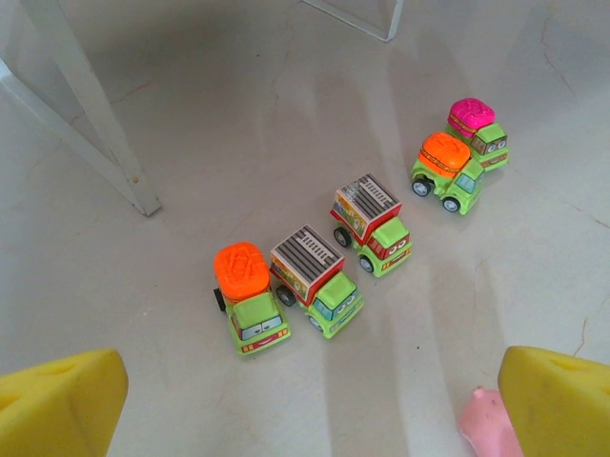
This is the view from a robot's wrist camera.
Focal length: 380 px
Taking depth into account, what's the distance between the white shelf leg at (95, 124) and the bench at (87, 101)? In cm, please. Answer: 1.3 centimetres
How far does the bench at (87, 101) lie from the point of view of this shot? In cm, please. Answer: 16.9 centimetres
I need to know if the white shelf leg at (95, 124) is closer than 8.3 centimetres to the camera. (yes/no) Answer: No
